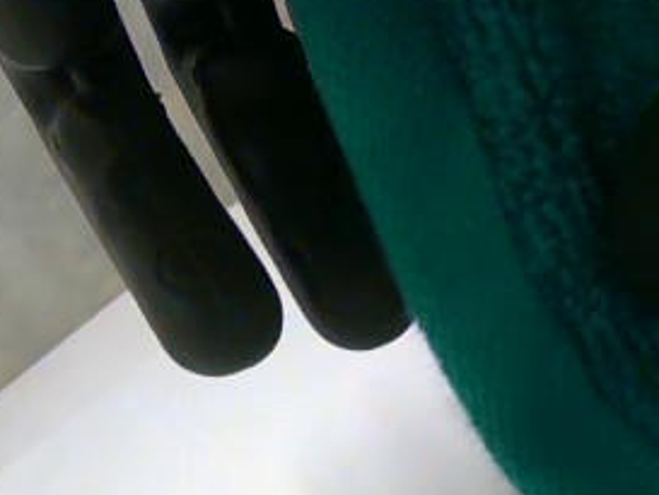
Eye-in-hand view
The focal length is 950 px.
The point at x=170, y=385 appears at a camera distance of 43 centimetres.
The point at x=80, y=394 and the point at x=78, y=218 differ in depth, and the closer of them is the point at x=80, y=394.
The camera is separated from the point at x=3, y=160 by 60 centimetres.
